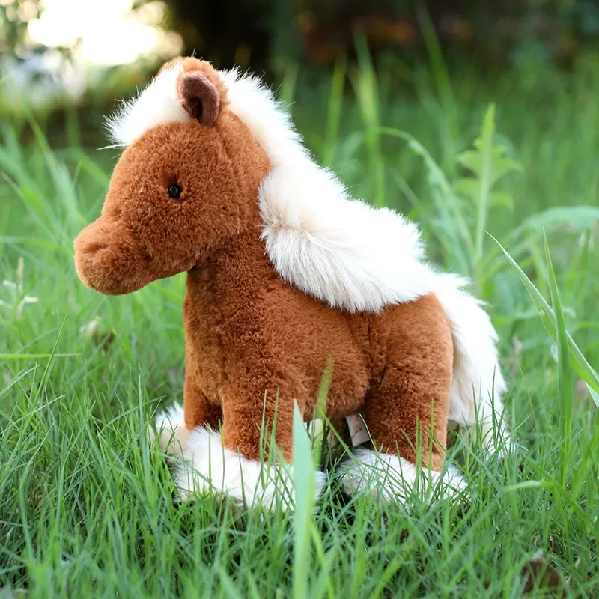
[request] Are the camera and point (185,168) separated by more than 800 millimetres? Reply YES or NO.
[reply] NO
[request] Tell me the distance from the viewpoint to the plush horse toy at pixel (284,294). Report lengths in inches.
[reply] 24.3 inches
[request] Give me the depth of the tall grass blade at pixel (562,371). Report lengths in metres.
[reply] 0.604 metres
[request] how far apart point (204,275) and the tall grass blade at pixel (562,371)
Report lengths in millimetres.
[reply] 219 millimetres
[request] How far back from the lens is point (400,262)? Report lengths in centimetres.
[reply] 63.5 centimetres
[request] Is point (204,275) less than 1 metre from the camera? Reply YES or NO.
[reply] YES
